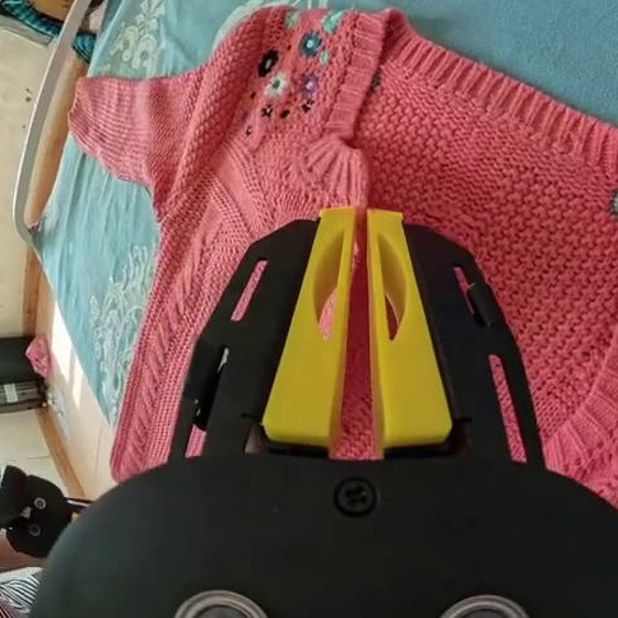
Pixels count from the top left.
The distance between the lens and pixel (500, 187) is 6.2 inches.
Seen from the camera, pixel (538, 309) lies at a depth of 6.3 inches.
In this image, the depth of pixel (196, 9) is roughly 12.1 inches.
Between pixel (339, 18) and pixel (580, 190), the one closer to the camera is pixel (580, 190).
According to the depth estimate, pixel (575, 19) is 4.5 inches from the camera.
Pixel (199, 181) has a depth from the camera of 11.5 inches.
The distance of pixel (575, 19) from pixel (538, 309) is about 6.5 inches.
